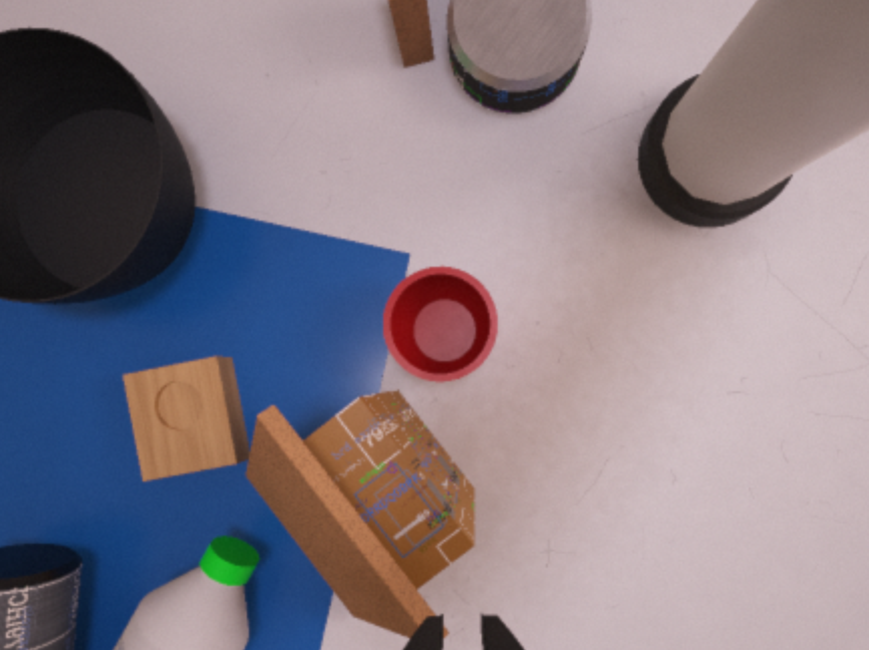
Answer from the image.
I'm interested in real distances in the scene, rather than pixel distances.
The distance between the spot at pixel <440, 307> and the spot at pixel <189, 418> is 6.8 inches.
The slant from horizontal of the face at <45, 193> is 0°.
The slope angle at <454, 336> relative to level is 0°.
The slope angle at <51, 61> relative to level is 79°.
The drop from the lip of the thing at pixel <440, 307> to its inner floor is 1.7 inches.
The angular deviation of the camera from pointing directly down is 7°.
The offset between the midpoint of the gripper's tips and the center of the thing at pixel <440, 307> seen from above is 3.8 inches.
